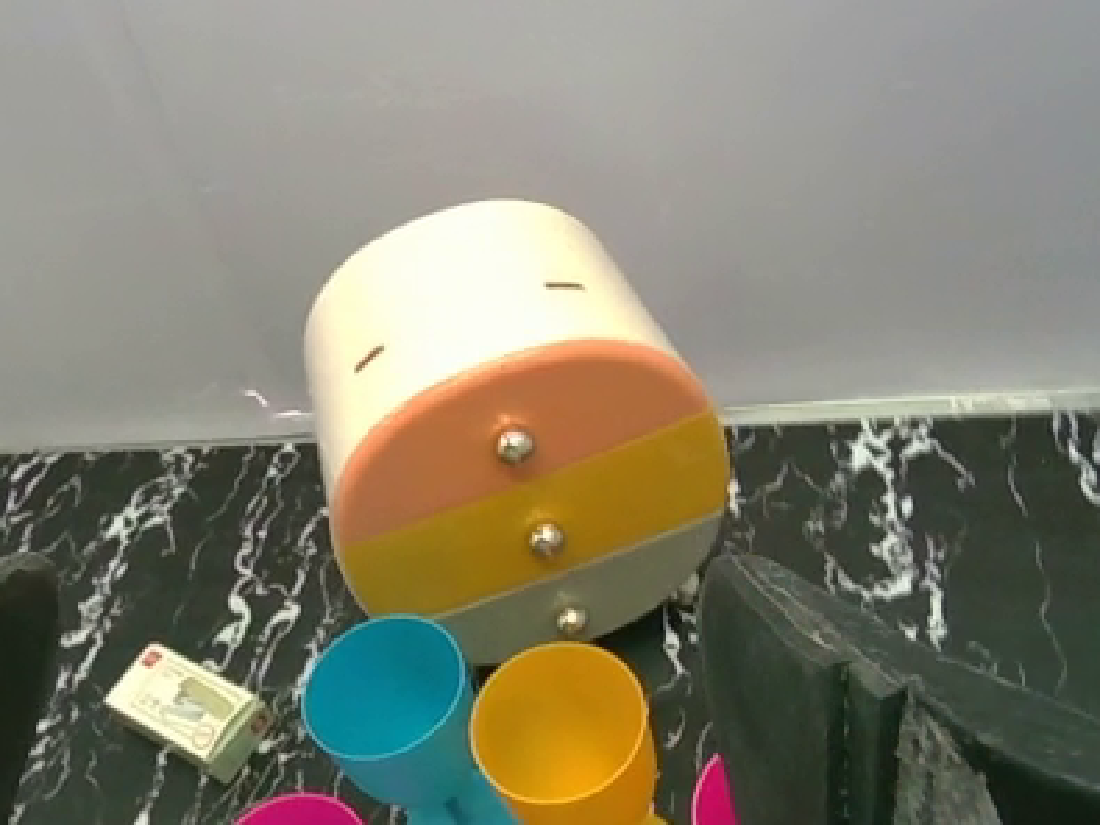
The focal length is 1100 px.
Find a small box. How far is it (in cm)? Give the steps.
Position in the image: (171, 698)
Edge pixels: (168, 746), (213, 672)
Size in pixels = √((213 − 168)² + (746 − 672)²) = 87 px
Physical size ≈ 5.6 cm
Depth = focal length × physical size / size in pixels = 1100 × 5.6 / 87 = 70.8 cm
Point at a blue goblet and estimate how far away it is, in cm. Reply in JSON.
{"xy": [388, 692], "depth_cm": 59.1}
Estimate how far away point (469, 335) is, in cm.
57.4
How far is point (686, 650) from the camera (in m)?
0.70
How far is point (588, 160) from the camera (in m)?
0.73
